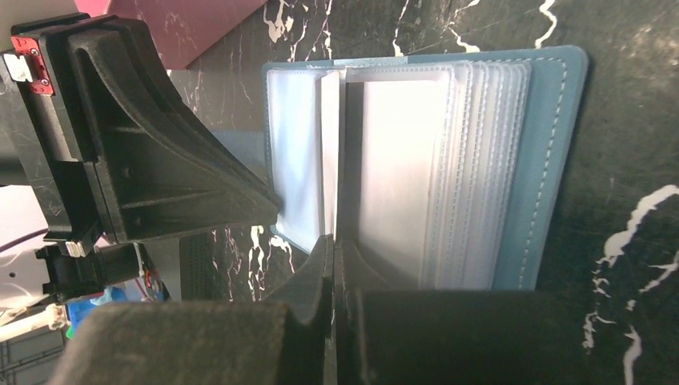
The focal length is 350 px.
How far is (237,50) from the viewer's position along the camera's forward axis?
0.23 metres

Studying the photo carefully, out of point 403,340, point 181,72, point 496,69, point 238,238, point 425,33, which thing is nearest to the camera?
point 403,340

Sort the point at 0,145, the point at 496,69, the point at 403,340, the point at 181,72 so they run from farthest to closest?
the point at 181,72, the point at 0,145, the point at 496,69, the point at 403,340

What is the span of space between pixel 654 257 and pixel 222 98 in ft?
0.83

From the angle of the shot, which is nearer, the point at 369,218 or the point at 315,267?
the point at 315,267

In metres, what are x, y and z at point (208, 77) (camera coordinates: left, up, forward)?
(0.102, 0.092, 0.269)

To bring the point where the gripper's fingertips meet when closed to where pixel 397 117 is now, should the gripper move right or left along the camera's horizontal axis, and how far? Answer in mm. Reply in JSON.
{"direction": "right", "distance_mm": 20}

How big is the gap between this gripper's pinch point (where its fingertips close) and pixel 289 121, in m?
0.07

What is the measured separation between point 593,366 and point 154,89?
20.5cm

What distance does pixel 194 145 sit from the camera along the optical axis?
17.3cm

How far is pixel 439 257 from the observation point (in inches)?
4.36

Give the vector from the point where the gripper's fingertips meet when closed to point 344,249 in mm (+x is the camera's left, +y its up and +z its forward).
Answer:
(-3, 1, -30)

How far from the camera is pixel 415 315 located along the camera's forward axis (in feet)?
0.11

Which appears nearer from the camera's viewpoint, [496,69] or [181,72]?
[496,69]

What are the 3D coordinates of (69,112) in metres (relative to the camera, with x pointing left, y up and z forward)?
(0.106, 0.033, 0.135)

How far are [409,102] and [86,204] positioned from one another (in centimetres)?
15.8

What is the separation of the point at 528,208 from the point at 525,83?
36mm

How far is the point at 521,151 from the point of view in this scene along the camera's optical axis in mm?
99

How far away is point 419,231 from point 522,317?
3.21 inches

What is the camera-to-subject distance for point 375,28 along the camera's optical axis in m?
0.14

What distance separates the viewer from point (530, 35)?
0.327 feet

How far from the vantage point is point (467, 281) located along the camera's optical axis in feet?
0.36

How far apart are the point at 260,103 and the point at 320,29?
7.0 cm

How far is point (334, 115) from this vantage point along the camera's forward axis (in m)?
0.14

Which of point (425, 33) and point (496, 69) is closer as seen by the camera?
point (496, 69)

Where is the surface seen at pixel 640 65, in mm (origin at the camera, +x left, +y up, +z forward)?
(-73, 32, 83)

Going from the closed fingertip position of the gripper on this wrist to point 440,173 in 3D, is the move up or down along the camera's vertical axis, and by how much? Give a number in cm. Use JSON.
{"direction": "up", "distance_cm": 2.6}
